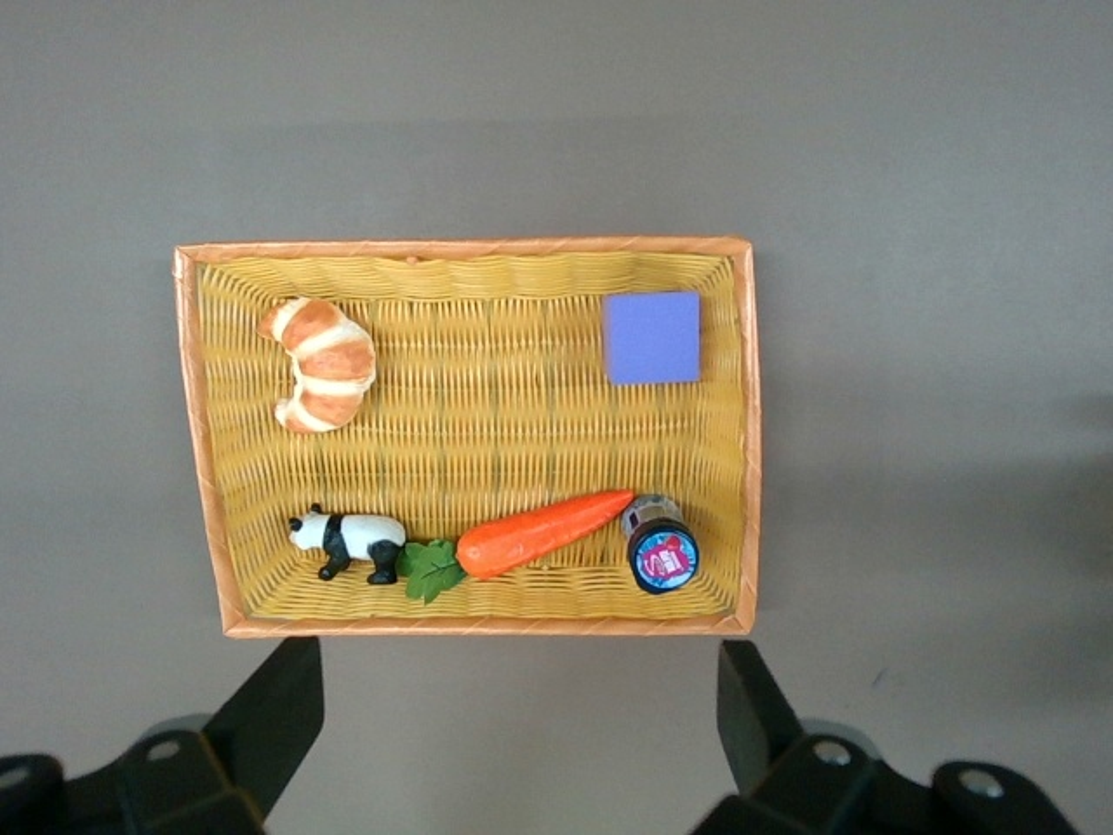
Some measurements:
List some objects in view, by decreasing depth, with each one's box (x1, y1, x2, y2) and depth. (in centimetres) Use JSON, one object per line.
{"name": "wicker basket", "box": [174, 237, 760, 637], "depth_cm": 52.7}
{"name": "panda figurine", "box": [289, 504, 407, 584], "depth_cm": 51.0}
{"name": "orange carrot", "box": [456, 491, 635, 579], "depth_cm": 51.0}
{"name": "croissant", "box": [257, 297, 377, 433], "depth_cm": 47.2}
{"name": "blue block", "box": [603, 292, 701, 384], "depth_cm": 45.7}
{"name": "small jar", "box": [621, 494, 699, 595], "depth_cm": 45.6}

